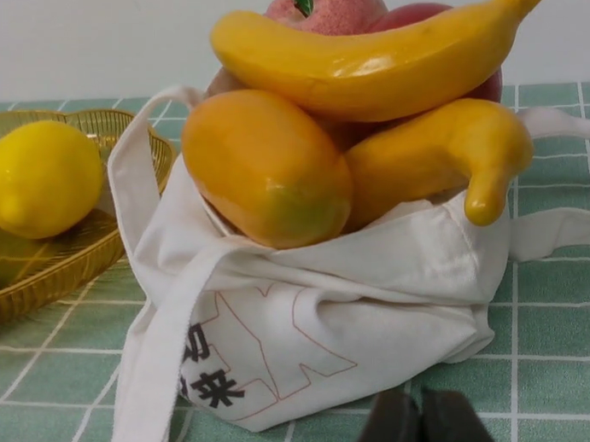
**Question:** Give the range difference of the point at 71,328 relative to the point at 376,147.
[A] 0.175 meters
[B] 0.059 meters
[C] 0.122 meters
[D] 0.085 meters
**Answer:** [B]

**Question:** For this image, determine the depth of the point at 20,240.
[A] 0.125 meters
[B] 0.063 meters
[C] 0.250 meters
[D] 0.500 meters
**Answer:** [D]

**Question:** please estimate depth for the point at 333,194
[A] 0.327 meters
[B] 0.179 meters
**Answer:** [A]

**Question:** The point at 55,95 — depth?
[A] 0.386 meters
[B] 1.287 meters
[C] 0.705 meters
**Answer:** [C]

**Question:** What's the distance between the point at 243,352 and the point at 439,55?
[A] 0.088 meters
[B] 0.053 meters
[C] 0.146 meters
[D] 0.031 meters
**Answer:** [C]

**Question:** What's the z-distance of the point at 439,55 from the camera?
[A] 0.318 meters
[B] 2.083 meters
[C] 1.113 meters
[D] 0.594 meters
**Answer:** [A]

